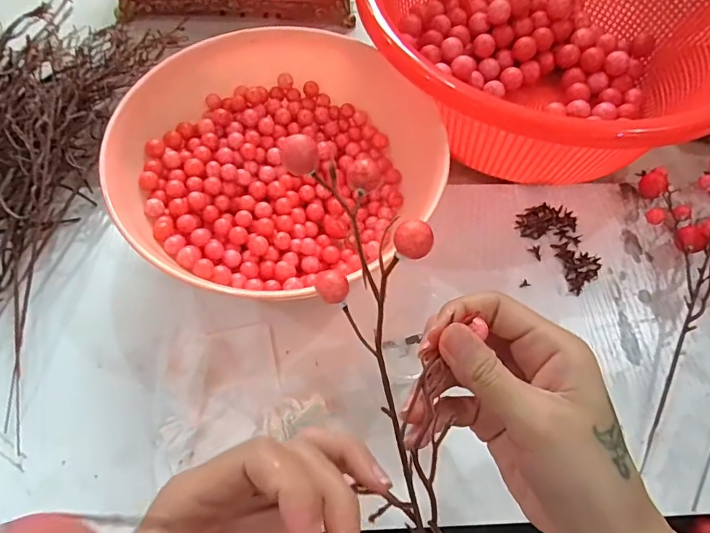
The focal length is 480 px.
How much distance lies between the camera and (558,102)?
478 millimetres

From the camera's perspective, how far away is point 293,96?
1.414 ft

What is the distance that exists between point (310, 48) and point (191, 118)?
0.120 meters

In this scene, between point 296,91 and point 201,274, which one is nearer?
point 201,274

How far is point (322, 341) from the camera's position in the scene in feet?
1.204

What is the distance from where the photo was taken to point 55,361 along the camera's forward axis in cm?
35.0

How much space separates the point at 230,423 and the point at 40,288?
0.191 meters

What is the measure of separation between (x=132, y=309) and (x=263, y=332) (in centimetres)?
10.6

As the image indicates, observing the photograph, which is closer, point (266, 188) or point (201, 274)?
point (201, 274)

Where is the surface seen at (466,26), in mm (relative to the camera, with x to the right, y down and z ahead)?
(117, -250, 496)

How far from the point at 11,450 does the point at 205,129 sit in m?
0.273

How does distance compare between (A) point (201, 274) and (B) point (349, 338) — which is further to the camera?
(B) point (349, 338)

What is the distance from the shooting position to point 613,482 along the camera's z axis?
18.8 cm

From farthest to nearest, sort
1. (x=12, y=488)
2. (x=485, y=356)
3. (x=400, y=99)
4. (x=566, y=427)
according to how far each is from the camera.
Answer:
(x=400, y=99) → (x=12, y=488) → (x=485, y=356) → (x=566, y=427)

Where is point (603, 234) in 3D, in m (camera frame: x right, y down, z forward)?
(0.219, -0.029, 0.420)

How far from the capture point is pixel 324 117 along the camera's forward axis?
1.399 ft

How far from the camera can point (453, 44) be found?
0.473m

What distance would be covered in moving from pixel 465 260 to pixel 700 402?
0.660ft

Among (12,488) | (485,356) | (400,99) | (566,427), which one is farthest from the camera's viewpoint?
(400,99)

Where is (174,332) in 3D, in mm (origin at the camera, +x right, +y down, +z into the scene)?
(-136, 50, 359)

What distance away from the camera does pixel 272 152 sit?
0.405 m

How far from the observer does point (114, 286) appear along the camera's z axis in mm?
382

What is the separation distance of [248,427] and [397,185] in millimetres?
228
